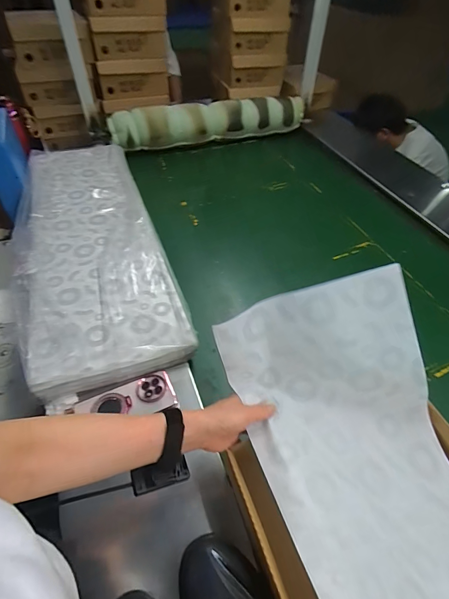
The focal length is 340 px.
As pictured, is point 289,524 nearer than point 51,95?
Yes

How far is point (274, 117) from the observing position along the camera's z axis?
4.542 feet

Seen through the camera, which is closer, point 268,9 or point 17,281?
point 17,281

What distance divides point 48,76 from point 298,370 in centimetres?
132.2

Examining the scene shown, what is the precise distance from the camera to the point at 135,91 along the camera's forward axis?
4.159 ft

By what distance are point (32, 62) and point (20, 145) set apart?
0.988 ft

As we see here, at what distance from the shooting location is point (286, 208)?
1.094 metres

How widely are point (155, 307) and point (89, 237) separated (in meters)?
0.299

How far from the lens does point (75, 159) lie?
1.106 meters

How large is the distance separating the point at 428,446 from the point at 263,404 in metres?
0.245

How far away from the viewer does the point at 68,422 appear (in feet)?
1.235

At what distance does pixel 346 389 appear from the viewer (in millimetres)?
522

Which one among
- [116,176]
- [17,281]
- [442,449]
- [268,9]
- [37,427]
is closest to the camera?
[37,427]

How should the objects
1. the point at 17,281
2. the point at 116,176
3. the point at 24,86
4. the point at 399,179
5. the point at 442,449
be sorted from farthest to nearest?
the point at 399,179
the point at 24,86
the point at 116,176
the point at 17,281
the point at 442,449

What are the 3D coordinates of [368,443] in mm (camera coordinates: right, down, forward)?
(205, 204, 485)

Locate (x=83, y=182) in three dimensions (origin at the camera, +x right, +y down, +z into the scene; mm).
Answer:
(-425, -355, 1035)

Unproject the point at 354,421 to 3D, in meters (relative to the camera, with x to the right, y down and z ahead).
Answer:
(0.192, 0.178, 0.500)

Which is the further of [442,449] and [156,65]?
[156,65]

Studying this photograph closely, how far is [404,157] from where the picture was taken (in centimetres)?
153.3

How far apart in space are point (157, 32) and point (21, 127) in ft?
2.021

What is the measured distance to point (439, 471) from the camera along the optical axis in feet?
1.543

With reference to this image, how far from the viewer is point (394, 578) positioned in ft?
1.206

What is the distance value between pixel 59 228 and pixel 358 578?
899 mm
